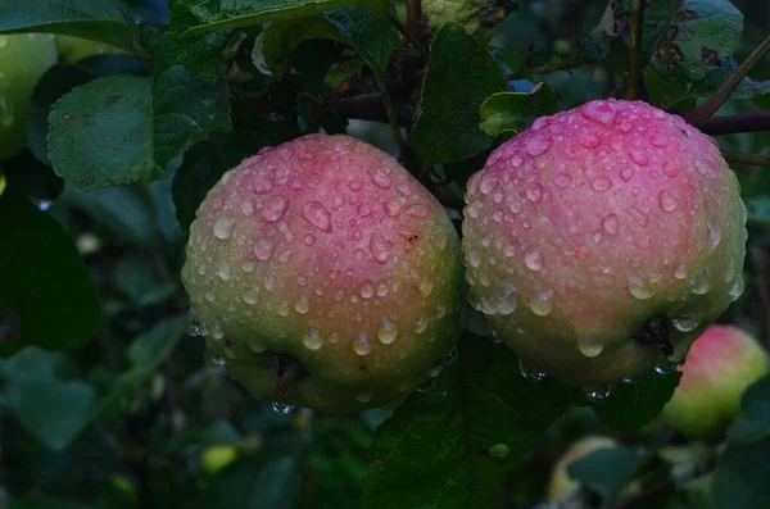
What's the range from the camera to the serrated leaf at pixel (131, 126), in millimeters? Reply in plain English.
Roughly 385 mm.

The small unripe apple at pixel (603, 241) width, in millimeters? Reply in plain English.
67 mm wide.

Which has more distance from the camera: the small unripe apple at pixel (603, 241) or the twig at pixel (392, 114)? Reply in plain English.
The twig is the farther one.

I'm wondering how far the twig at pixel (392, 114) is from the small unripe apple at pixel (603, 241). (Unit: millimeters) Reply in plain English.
~79 mm

